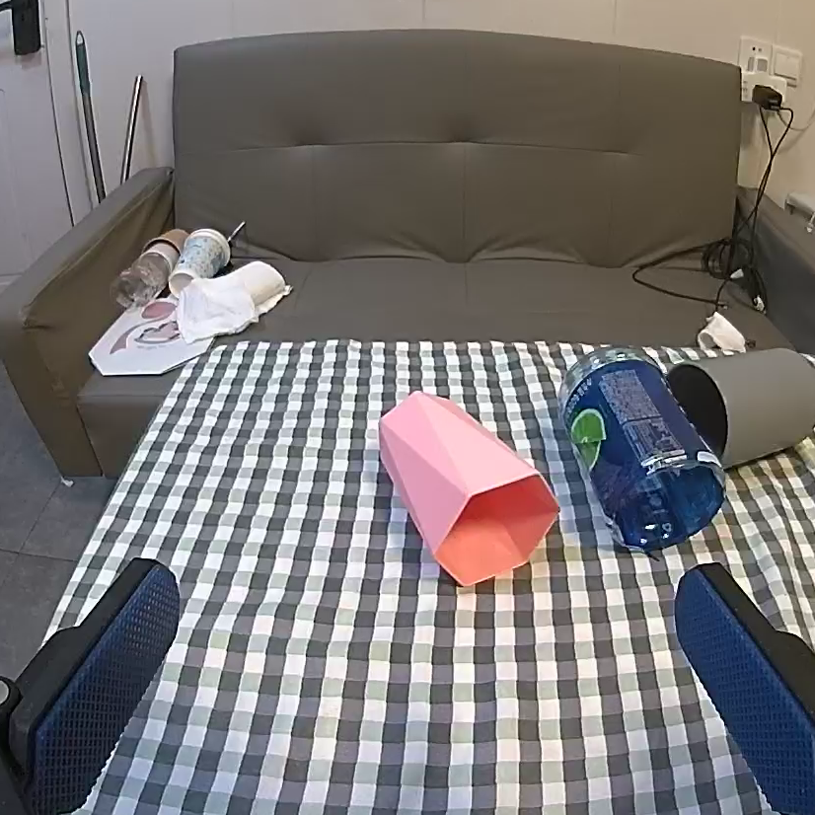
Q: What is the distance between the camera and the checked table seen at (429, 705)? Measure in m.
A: 0.235
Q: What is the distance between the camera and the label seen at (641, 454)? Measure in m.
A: 0.282
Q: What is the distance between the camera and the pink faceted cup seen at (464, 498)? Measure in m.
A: 0.261
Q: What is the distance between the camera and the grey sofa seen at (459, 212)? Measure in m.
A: 1.131
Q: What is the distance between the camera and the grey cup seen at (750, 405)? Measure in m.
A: 0.327
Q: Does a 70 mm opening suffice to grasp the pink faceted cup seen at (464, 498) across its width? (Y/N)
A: Y
